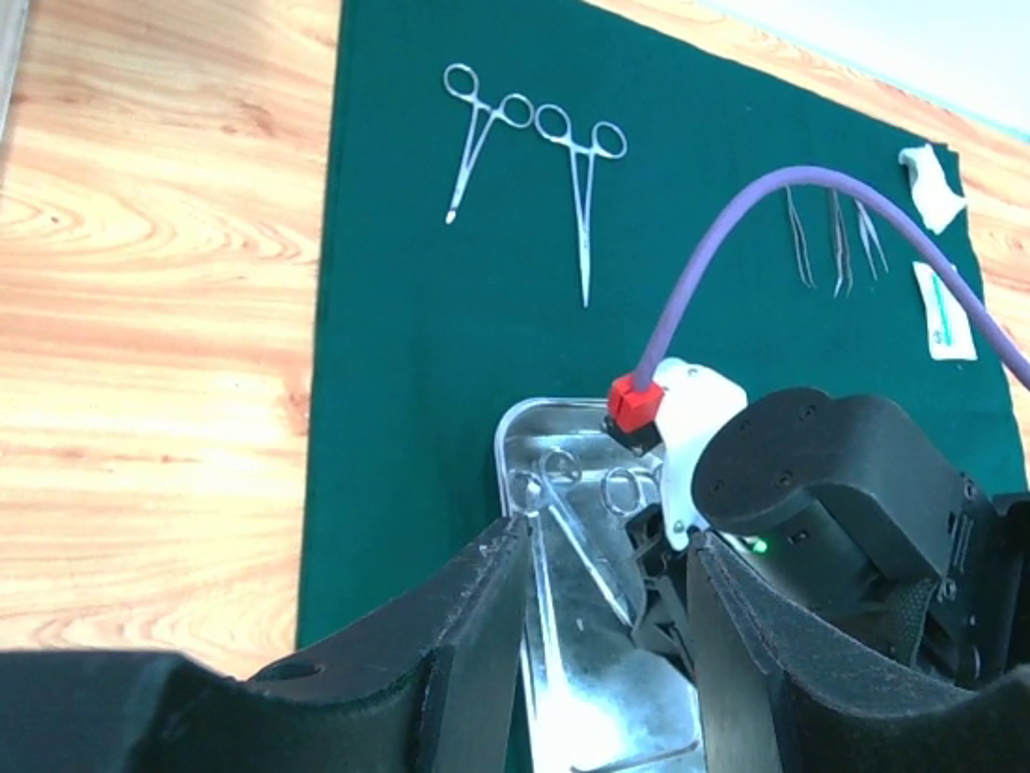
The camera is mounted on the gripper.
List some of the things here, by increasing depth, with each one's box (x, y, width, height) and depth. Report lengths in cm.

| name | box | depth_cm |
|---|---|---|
| silver surgical scissors | [442, 63, 92, 161] | 51.1 |
| silver surgical scissors | [534, 105, 93, 203] | 52.2 |
| metal tweezers | [828, 190, 25, 107] | 62.1 |
| metal tweezers | [855, 200, 35, 80] | 64.5 |

